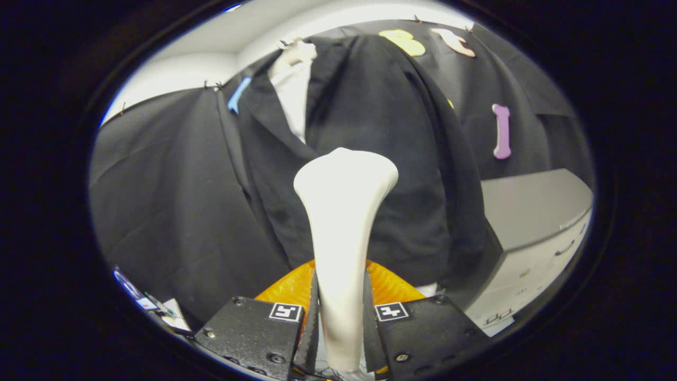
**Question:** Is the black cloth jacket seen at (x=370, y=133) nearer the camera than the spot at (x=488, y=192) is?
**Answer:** Yes.

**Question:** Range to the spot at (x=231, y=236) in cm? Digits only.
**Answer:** 67.1

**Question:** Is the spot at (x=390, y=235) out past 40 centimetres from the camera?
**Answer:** No.

